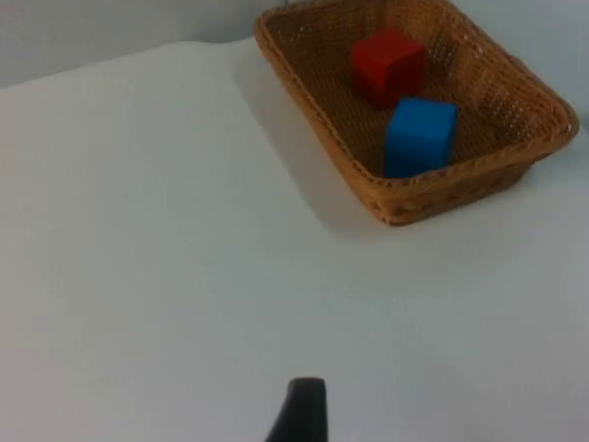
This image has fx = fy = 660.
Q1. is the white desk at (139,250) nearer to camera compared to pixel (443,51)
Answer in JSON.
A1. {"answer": true}

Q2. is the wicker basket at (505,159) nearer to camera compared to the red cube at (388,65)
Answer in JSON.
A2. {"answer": true}

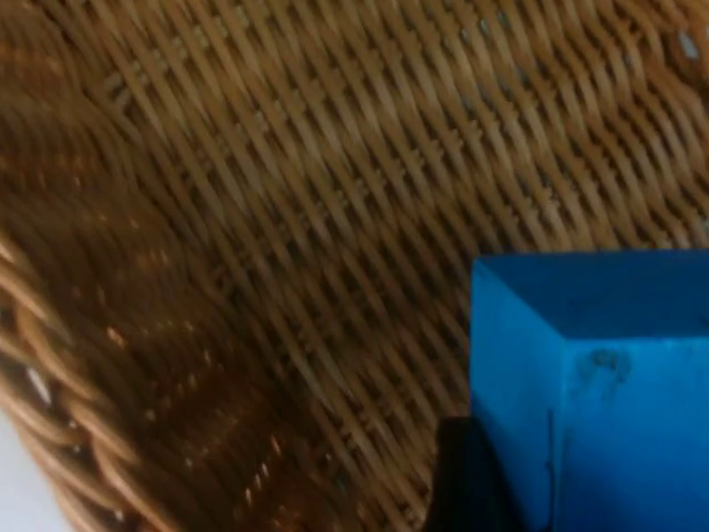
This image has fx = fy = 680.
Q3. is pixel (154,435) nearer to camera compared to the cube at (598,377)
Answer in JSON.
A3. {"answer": false}

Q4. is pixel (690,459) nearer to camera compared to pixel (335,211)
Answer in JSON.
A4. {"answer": true}

